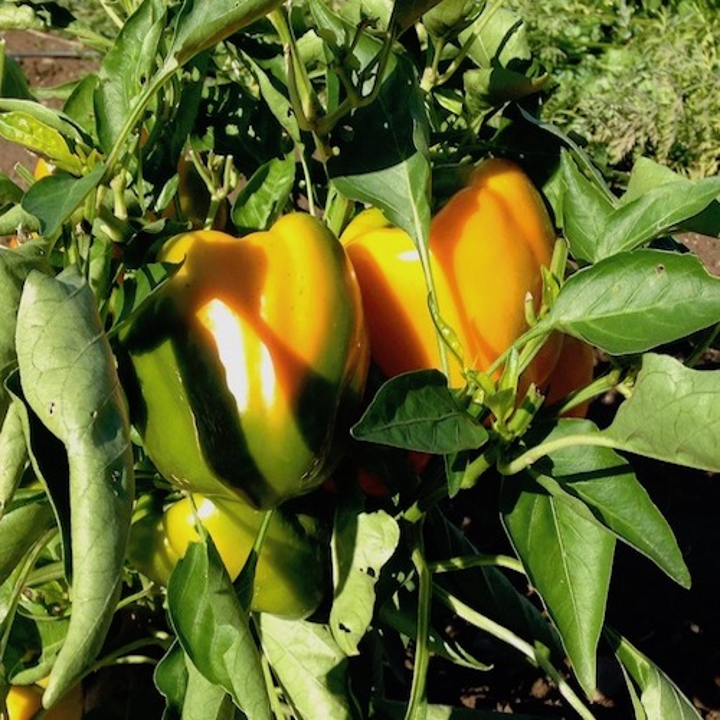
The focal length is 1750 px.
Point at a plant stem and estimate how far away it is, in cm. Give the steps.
Location: (475, 563)
Edges: (428, 565), (522, 563)
Span in the image = √((522 − 428)² + (565 − 563)²) = 94 px
Actual span ≈ 3.7 cm
Distance from the camera = focal length × actual span ÷ span in the image = 1750 × 3.7 ÷ 94 = 68.9 cm
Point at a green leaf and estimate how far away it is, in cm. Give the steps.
Location: (90, 448)
Edges: (64, 271), (85, 668)
Span in the image = √((85 − 64)² + (668 − 271)²) = 398 px
Actual span ≈ 11.8 cm
Distance from the camera = focal length × actual span ÷ span in the image = 1750 × 11.8 ÷ 398 = 51.9 cm
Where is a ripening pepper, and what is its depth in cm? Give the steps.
Location: (251, 360)
Edges: (216, 496), (285, 216)
Span in the image = √((285 − 216)² + (496 − 216)²) = 288 px
Actual span ≈ 10.1 cm
Distance from the camera = focal length × actual span ÷ span in the image = 1750 × 10.1 ÷ 288 = 61.4 cm
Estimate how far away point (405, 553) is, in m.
0.69
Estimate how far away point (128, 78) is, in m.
0.64
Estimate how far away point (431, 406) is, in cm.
59.3
